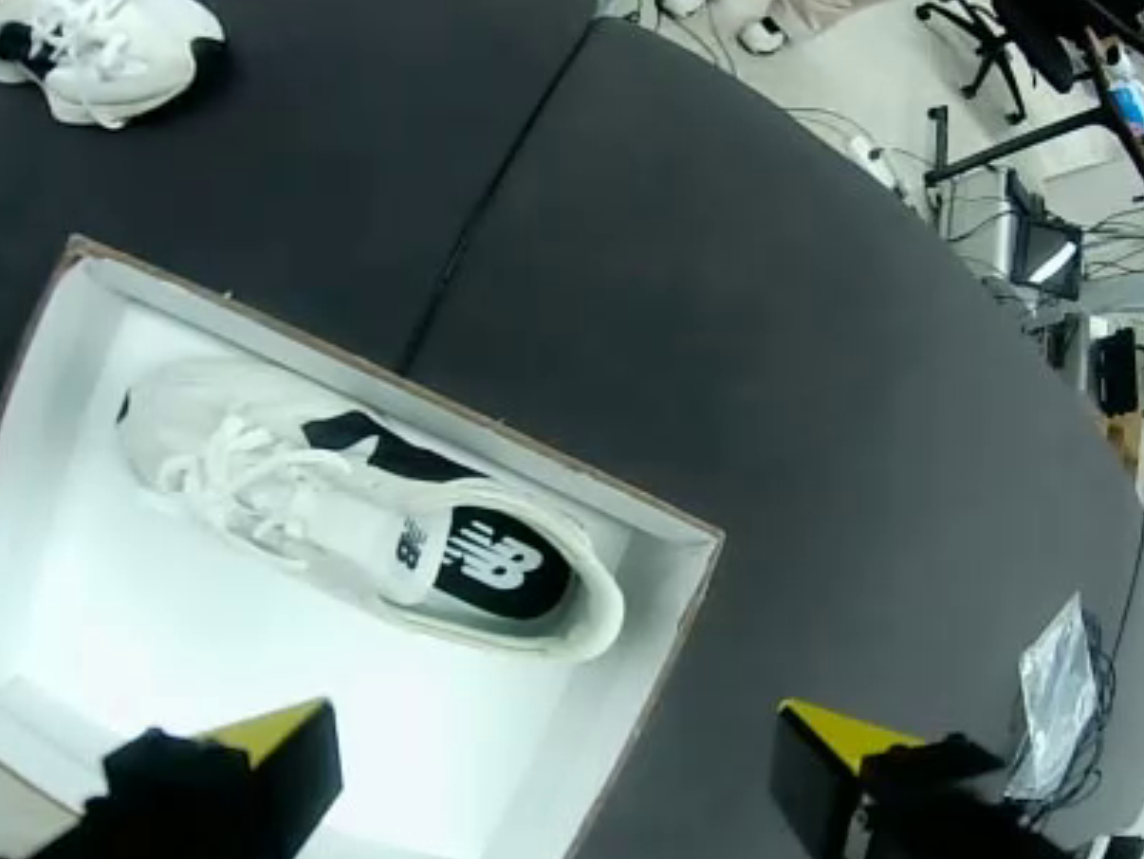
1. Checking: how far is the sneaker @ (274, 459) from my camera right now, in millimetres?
259 mm
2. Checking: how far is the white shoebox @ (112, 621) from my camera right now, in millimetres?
308 mm
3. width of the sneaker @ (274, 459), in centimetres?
8.3 cm
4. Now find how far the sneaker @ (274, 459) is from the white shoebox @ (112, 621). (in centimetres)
19.0 cm
